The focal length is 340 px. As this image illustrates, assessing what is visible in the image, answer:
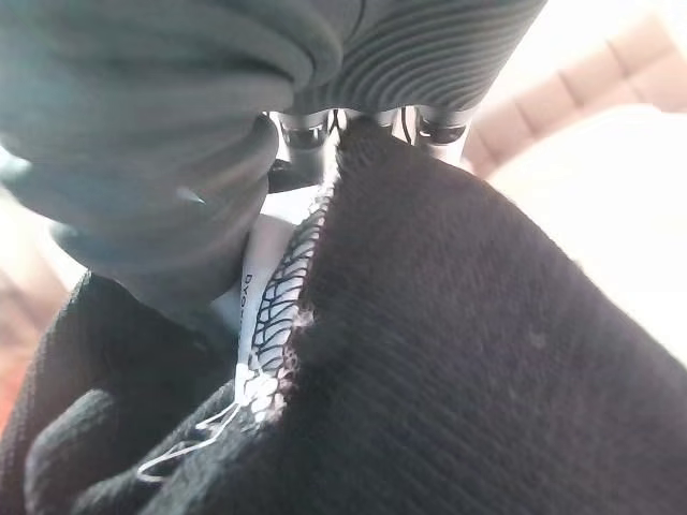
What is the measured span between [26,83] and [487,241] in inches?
2.67

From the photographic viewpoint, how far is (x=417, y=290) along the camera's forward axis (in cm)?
5.5

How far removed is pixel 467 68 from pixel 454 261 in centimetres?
3.6

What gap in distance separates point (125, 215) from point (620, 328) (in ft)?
0.26

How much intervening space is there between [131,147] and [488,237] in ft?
0.20

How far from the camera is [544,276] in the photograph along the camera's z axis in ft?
0.19

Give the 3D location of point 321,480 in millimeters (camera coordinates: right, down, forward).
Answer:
(-1, 25, 41)

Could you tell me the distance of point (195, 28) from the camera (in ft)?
0.10

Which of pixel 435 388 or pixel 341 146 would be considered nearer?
pixel 435 388

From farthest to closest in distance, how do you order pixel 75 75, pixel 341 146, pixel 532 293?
1. pixel 341 146
2. pixel 532 293
3. pixel 75 75

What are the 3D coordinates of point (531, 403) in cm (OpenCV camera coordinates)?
(3.0, 1.9, 4.9)

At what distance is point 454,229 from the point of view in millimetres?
66

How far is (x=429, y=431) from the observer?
0.04 meters

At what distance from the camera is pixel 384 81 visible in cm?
6.3

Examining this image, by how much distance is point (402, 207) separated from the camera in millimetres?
69

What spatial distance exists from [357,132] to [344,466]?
0.249ft

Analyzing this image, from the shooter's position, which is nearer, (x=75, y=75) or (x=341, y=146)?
(x=75, y=75)

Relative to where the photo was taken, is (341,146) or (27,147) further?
(341,146)

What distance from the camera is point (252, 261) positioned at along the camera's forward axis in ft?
0.24

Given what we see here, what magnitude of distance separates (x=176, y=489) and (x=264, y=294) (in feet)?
0.12

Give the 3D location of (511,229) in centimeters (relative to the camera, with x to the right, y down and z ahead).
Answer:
(3.6, -0.9, 6.6)

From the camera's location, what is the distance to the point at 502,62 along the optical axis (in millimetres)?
67

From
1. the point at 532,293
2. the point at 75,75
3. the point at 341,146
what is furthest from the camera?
the point at 341,146
